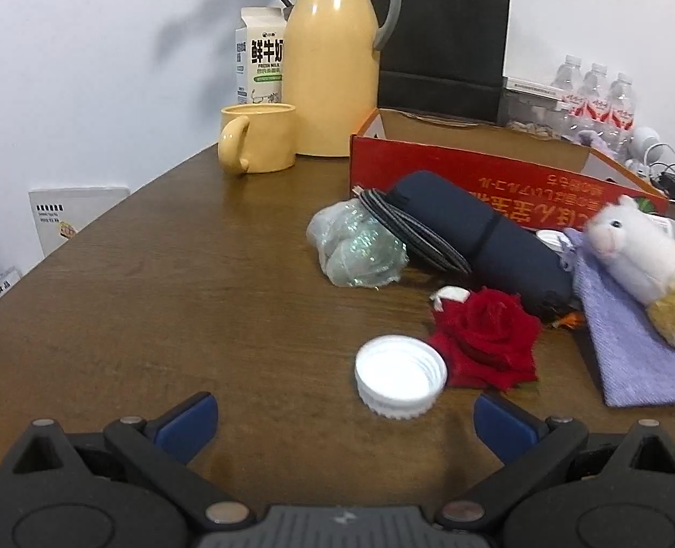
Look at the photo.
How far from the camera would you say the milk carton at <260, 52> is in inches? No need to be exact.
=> 22
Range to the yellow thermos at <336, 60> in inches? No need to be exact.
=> 19
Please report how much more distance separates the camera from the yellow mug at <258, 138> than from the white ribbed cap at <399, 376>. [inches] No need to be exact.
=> 11
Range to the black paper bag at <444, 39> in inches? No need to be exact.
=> 23
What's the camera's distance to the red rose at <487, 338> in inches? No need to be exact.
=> 7
